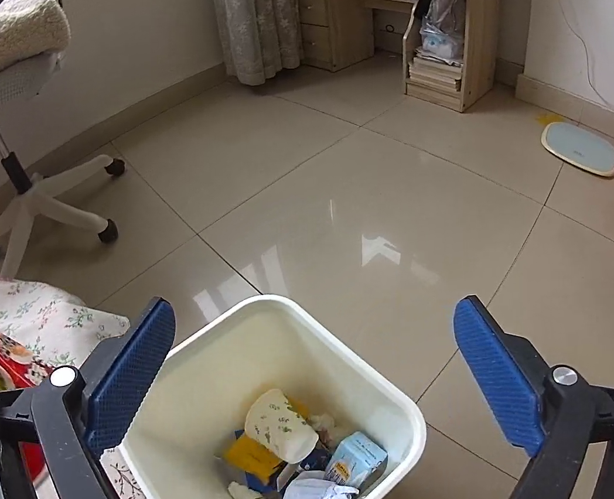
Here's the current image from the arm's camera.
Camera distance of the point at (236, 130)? Approx. 1.132m.
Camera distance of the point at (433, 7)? Approx. 0.866m.
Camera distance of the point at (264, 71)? Approx. 1.256m.
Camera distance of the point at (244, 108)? Approx. 1.233m.
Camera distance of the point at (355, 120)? Approx. 1.084m.
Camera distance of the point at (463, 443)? Approx. 0.458m.
